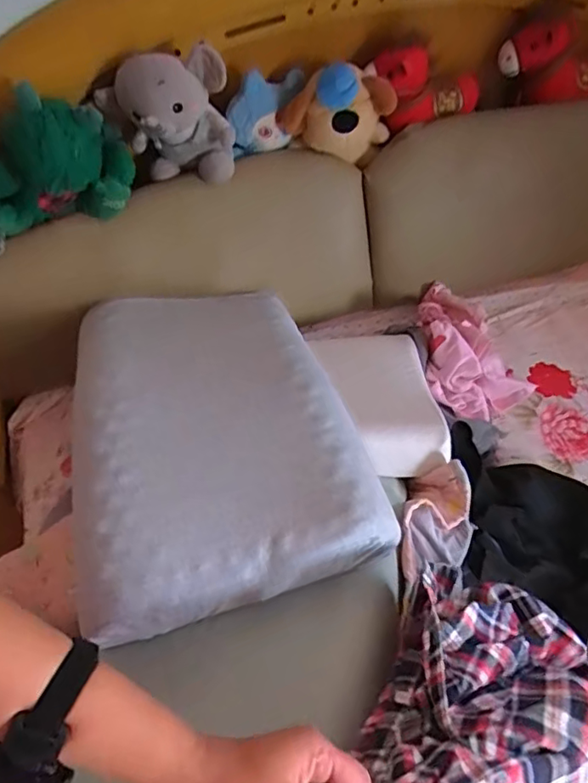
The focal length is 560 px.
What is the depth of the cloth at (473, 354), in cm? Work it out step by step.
Opposite edges: (427, 286), (510, 409)
Physical size ≈ 27.8 cm
Size in pixels = √((510 - 427)² + (409 - 286)²) = 148 px
Depth = focal length × physical size / size in pixels = 560 × 27.8 / 148 = 105.2 cm
